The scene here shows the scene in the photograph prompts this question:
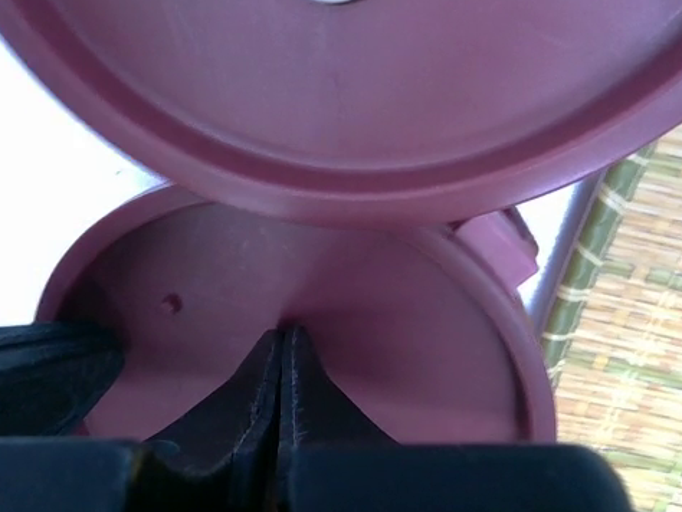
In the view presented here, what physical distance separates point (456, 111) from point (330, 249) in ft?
0.175

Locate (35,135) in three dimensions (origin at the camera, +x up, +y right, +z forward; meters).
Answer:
(0.046, -0.116, 0.209)

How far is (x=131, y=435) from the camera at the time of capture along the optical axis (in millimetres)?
173

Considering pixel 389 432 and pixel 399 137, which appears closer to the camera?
pixel 399 137

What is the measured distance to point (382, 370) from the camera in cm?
15.0

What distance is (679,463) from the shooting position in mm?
206

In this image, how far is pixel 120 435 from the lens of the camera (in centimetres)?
17.4

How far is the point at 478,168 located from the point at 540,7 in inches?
1.00

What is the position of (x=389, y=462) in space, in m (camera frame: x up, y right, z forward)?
(-0.012, 0.003, 0.033)

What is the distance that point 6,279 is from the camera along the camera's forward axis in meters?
0.238

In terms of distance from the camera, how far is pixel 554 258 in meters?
0.191

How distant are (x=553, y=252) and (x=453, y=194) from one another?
0.365 ft

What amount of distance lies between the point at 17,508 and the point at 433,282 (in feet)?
0.379

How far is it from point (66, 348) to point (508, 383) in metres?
0.112

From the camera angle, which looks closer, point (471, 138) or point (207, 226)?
point (471, 138)

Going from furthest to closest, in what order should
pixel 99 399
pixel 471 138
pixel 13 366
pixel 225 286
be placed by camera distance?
pixel 99 399, pixel 225 286, pixel 13 366, pixel 471 138

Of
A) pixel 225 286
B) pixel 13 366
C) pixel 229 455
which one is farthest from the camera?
pixel 225 286

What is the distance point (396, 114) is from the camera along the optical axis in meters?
0.098

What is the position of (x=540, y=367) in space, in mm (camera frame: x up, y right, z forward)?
(-27, 48, 140)

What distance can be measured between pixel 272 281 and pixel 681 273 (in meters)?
0.130

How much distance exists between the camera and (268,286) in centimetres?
14.6

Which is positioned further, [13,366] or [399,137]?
[13,366]

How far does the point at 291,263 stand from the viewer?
142 mm
